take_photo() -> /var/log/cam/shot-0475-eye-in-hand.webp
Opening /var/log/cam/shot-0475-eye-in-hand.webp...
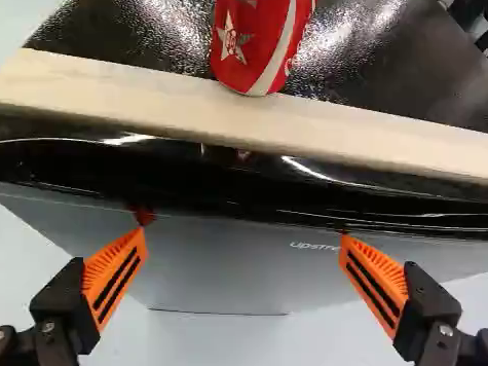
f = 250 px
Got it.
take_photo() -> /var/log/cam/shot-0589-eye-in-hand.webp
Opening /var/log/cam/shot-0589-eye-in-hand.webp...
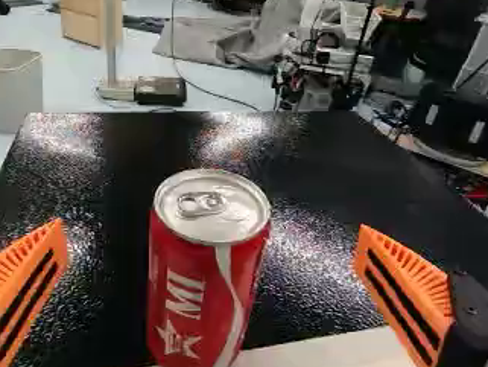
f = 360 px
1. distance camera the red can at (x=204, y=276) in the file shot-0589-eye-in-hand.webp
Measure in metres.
0.161 metres
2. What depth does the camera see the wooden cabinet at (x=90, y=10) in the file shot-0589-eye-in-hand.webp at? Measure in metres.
3.002 metres
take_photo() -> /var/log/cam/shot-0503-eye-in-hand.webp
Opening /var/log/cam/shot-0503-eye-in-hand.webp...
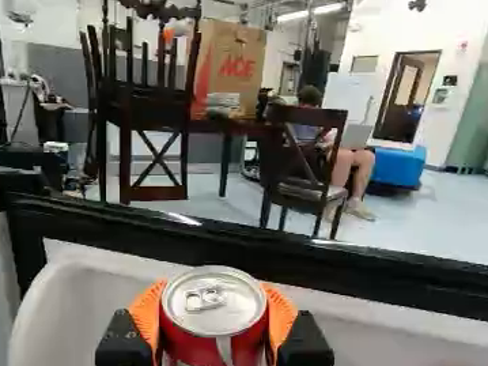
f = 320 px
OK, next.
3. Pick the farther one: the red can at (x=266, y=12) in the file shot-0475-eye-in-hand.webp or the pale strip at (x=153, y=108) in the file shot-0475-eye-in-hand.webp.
the pale strip
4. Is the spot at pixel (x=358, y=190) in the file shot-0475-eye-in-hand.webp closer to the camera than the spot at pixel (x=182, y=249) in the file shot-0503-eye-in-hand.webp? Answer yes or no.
yes
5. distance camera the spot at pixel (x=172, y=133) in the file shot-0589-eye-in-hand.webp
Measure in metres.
0.445 metres
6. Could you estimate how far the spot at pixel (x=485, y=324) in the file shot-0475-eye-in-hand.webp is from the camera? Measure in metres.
0.972 metres
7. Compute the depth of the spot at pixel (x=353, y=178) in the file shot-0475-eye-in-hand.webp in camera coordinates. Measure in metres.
0.164 metres
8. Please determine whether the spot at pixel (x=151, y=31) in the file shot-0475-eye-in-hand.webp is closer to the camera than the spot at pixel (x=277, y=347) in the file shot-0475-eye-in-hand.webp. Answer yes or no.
yes
